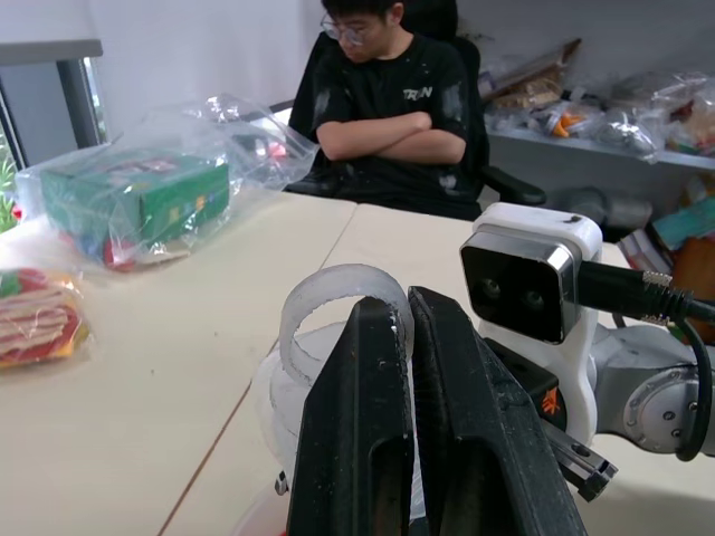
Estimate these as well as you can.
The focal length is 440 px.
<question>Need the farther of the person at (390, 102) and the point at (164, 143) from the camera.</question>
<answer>person at (390, 102)</answer>
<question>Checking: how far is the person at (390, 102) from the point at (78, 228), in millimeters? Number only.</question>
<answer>803</answer>
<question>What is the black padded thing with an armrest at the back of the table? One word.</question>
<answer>Chair</answer>
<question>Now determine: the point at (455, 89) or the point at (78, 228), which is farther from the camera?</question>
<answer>point at (455, 89)</answer>
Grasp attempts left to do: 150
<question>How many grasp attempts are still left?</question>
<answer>150 grasp attempts</answer>
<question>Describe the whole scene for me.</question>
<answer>Black gripper jaws hold a translucent white ring-shaped piece over a pale table, with another robot arm carrying a camera on the right. Plastic-wrapped items, including a green box, sit on the left. Behind the table someone in a black T-shirt sits with folded arms, near a shelf cluttered with bagged items.</answer>
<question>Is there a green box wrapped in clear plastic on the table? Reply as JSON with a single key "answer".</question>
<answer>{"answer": "yes"}</answer>
